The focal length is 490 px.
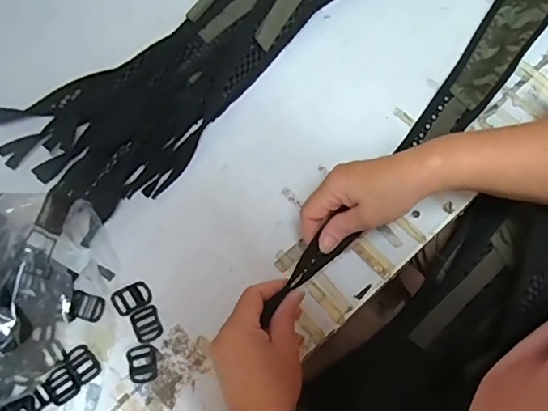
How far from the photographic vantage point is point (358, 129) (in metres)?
0.542

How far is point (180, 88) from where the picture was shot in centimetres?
56.2

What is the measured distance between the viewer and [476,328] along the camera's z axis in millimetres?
436

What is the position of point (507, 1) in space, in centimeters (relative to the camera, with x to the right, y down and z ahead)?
(26.7, -22.8, 54.4)

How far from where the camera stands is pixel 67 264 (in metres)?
0.524

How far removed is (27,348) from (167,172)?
0.218 m

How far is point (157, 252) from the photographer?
527mm

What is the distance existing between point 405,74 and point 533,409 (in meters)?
0.380

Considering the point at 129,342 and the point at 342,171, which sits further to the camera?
the point at 129,342

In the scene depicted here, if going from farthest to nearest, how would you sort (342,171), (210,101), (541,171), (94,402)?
(210,101) → (94,402) → (342,171) → (541,171)

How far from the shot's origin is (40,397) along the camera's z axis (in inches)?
19.32

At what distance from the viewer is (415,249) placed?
481 mm

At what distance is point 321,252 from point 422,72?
9.75 inches

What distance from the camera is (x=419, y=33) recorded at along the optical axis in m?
0.564

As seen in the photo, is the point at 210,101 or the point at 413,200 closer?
the point at 413,200

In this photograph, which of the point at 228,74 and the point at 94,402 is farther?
the point at 228,74

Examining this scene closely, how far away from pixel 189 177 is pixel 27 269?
0.582ft

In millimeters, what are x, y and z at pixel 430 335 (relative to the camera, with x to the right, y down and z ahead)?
(152, 125, 444)

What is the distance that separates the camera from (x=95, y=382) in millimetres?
492

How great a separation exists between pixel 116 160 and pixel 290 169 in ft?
0.611

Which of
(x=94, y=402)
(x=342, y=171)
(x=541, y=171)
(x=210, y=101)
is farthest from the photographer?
(x=210, y=101)

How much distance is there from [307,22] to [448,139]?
0.263 metres

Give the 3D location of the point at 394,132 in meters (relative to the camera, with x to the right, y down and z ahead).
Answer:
(0.134, -0.078, 0.528)
